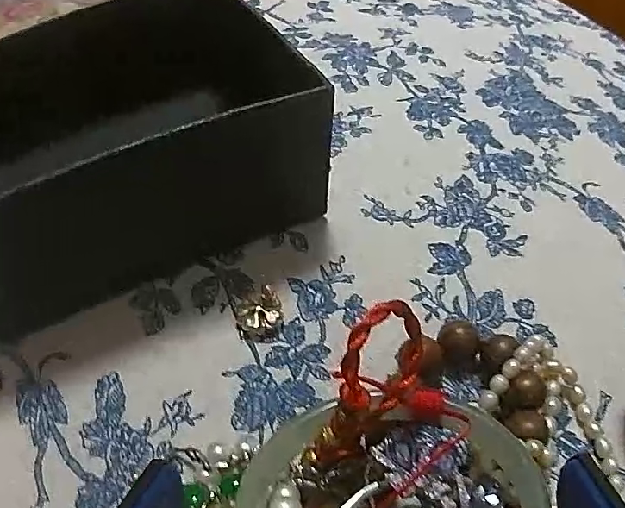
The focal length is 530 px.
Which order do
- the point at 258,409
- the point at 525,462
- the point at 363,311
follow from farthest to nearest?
the point at 363,311 > the point at 258,409 > the point at 525,462

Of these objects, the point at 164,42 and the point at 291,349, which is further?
the point at 164,42

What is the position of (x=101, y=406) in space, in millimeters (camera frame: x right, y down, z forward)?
(-66, 44, 148)

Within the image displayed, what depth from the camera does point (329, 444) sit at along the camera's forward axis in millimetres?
119

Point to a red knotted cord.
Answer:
(386, 362)

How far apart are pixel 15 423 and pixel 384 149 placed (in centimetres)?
18.0

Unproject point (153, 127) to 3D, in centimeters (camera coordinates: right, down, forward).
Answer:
(-7.5, -6.1, 23.9)

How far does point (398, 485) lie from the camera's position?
0.11 m

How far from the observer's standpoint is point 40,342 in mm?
163

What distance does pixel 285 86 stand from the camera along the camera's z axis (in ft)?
0.61

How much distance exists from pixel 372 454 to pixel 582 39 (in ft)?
1.17

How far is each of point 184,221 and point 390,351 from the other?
0.08 meters

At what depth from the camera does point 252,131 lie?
153mm

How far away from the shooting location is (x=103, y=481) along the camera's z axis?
133mm

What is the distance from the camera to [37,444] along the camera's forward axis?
5.47 inches

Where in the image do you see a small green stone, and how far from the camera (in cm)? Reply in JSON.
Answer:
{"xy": [196, 498], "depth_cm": 12.3}

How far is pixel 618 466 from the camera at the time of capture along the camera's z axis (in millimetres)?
134

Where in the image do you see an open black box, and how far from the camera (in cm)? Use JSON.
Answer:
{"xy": [132, 155], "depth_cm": 13.8}

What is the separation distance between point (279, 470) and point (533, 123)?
214mm

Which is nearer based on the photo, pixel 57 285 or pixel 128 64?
pixel 57 285
